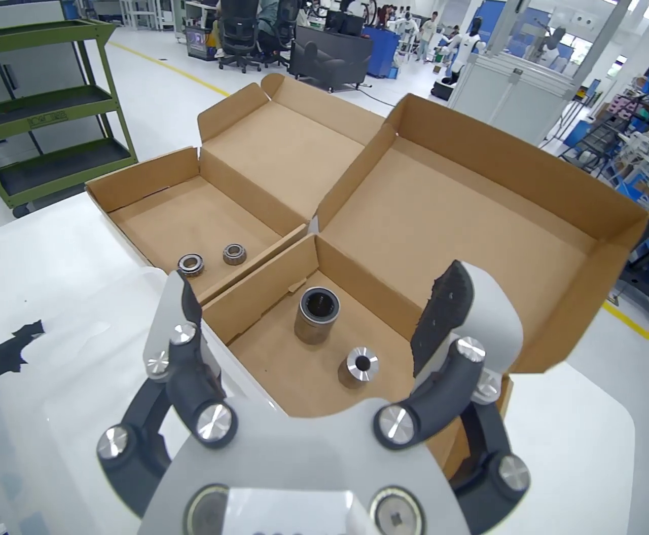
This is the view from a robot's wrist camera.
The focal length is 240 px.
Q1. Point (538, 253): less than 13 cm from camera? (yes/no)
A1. no

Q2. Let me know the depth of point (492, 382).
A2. 7.5 cm

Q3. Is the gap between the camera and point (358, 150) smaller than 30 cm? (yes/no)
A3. no

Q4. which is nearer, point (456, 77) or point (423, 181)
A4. point (423, 181)

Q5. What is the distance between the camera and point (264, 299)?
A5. 33.8 cm

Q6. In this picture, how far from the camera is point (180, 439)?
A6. 24.9 cm

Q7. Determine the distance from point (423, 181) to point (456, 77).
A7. 517.7 cm

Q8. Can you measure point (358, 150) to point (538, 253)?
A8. 33.8 cm

